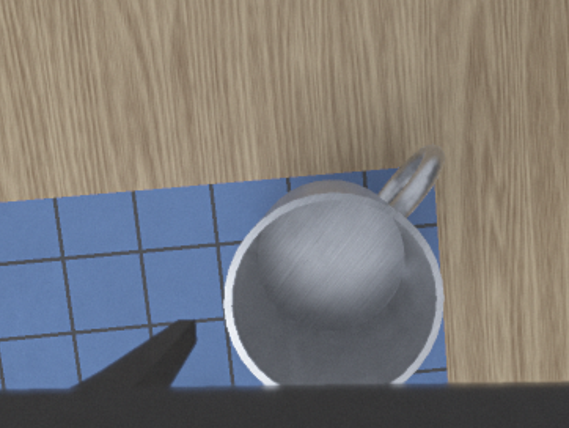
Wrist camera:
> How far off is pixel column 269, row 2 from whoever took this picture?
28 centimetres.
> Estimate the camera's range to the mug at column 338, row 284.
29 centimetres.
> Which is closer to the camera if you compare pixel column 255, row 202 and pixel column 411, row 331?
Pixel column 411, row 331.
